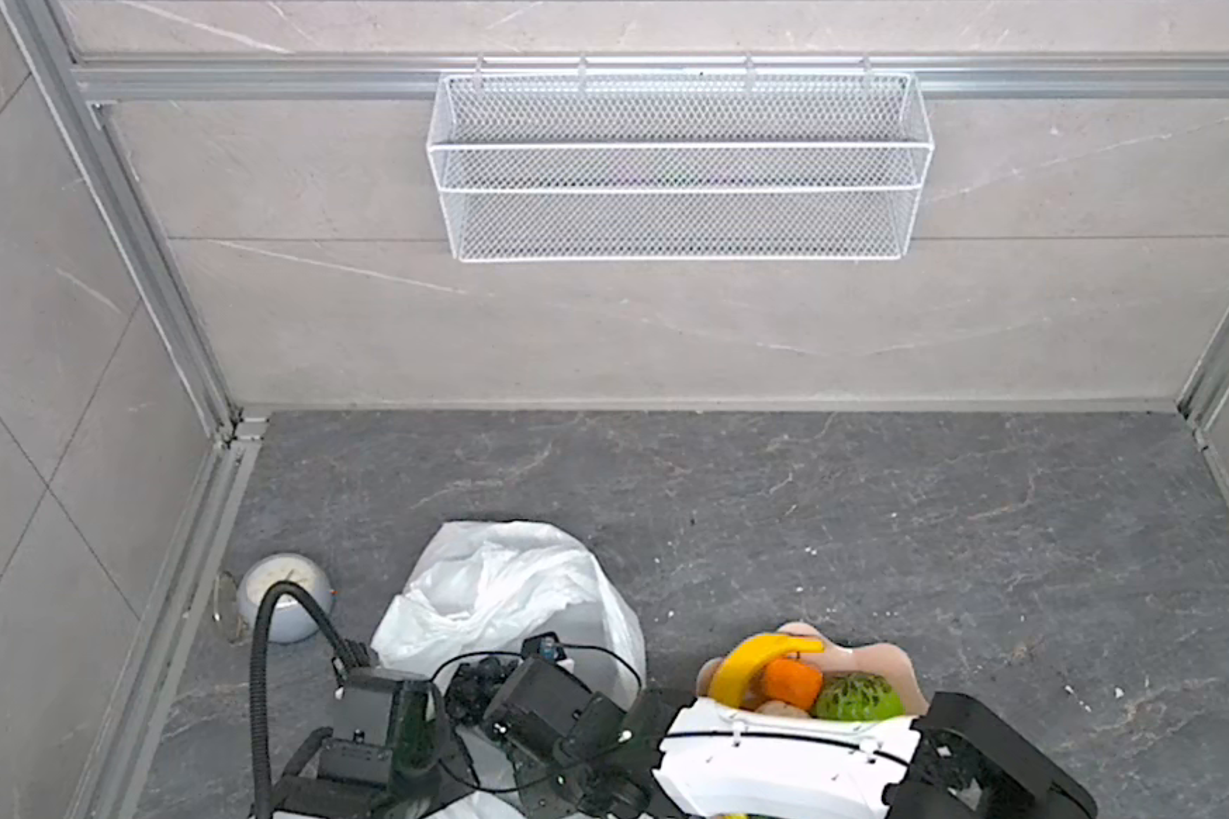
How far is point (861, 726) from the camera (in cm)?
59.2
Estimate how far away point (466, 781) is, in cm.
81.0
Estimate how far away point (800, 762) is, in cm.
59.6
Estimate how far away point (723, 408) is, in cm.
124.5
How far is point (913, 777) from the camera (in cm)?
55.1
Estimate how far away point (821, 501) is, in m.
1.146
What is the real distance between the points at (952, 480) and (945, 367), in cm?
14.8
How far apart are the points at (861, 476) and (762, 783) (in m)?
0.614
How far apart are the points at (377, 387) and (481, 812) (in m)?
0.586
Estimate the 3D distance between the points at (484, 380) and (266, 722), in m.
0.664
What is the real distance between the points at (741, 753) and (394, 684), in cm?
24.2
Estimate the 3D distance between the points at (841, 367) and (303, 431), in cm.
64.8
